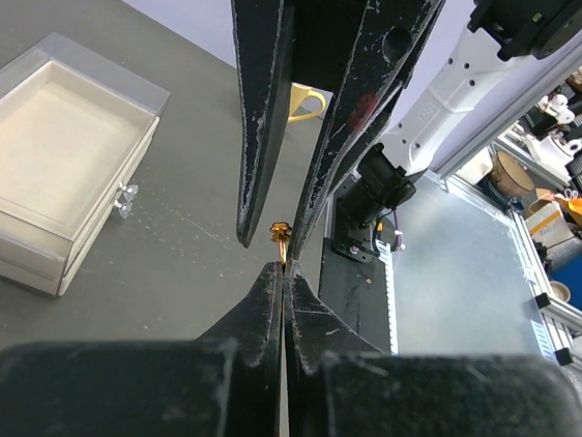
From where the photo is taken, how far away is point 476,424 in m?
0.030

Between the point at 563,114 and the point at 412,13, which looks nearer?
the point at 412,13

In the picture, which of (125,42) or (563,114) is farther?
(563,114)

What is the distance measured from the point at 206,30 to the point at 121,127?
43.2 cm

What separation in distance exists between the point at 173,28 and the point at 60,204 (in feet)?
1.728

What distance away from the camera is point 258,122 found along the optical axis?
0.134m

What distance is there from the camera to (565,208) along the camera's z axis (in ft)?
10.264

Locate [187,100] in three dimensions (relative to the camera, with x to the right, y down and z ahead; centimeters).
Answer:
(-16.7, -19.0, 64.9)

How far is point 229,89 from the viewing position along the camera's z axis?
73.1cm

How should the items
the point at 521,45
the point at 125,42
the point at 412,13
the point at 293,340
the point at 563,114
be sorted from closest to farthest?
the point at 293,340
the point at 412,13
the point at 521,45
the point at 125,42
the point at 563,114

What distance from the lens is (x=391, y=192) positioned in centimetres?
58.1

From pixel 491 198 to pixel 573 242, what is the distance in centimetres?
246.0

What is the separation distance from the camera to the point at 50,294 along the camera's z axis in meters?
0.366

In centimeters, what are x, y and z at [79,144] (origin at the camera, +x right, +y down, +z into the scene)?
(-22.7, -7.9, 42.4)

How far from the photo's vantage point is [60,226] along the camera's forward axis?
30.3 centimetres

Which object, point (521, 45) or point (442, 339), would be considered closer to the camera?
point (521, 45)

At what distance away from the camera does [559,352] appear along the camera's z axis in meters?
0.760

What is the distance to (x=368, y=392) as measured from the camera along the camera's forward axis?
0.031 m

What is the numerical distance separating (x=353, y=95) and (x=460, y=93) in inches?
15.67

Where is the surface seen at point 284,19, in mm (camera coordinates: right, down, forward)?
(-2, -60, 121)

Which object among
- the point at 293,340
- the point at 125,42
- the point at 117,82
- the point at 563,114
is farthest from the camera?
the point at 563,114

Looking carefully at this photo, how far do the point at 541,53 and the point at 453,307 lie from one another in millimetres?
422

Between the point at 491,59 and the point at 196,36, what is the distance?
0.563 meters
